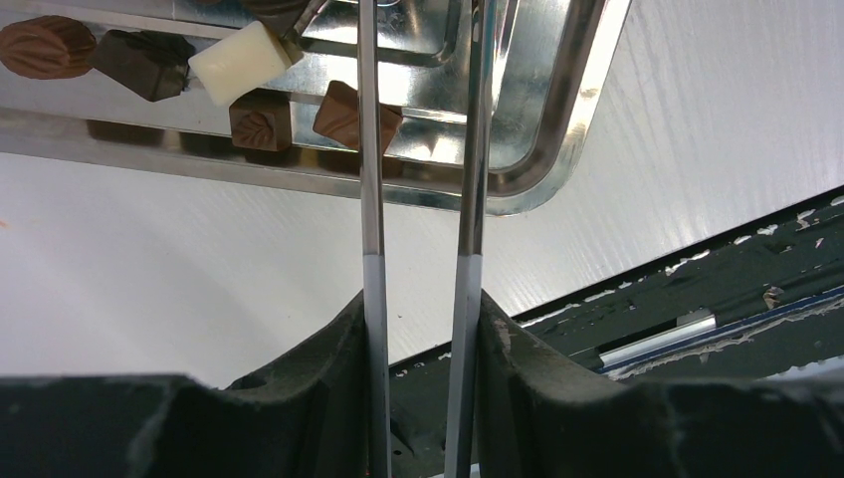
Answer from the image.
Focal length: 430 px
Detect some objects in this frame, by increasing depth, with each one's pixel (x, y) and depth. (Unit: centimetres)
brown chocolate candy: [152, 65]; 16.6 cm
white chocolate candy: [239, 63]; 17.1 cm
brown chocolate candy: [45, 47]; 17.3 cm
silver metal tray: [553, 57]; 18.2 cm
brown chocolate candy: [336, 119]; 18.4 cm
brown chocolate candy: [259, 119]; 18.5 cm

